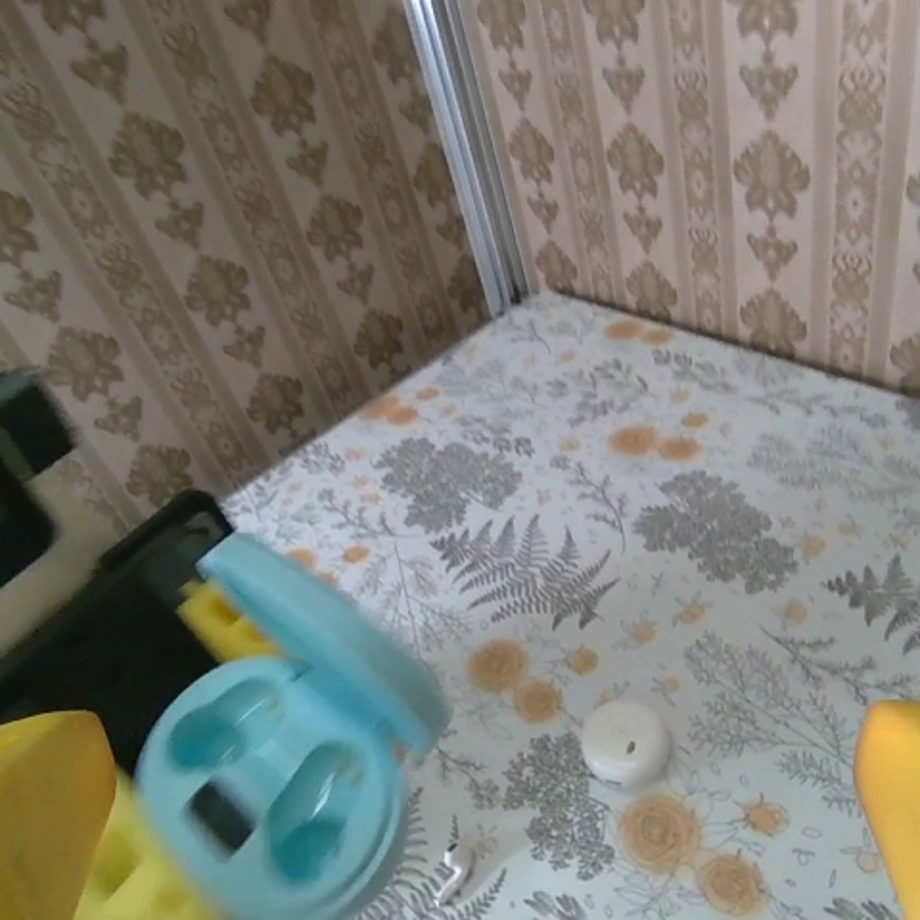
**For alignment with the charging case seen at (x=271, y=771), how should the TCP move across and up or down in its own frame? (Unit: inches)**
left: 1.6, then down: 1.7

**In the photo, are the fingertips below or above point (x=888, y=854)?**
above

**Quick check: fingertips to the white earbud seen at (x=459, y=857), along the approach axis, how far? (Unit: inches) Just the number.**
8.0

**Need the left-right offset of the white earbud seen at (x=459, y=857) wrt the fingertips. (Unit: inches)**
left: 0.3

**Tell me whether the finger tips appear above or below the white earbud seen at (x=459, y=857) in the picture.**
above

